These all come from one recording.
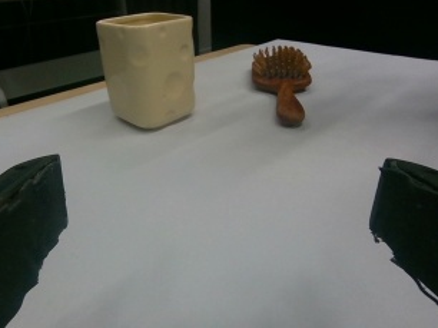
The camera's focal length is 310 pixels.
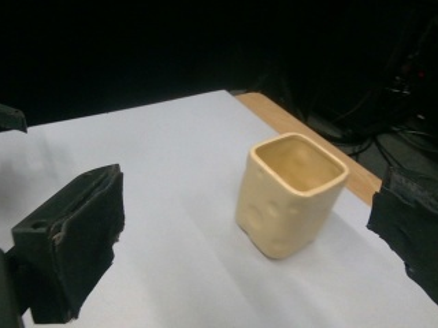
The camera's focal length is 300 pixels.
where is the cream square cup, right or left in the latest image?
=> Right.
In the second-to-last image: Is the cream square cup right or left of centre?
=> Left.
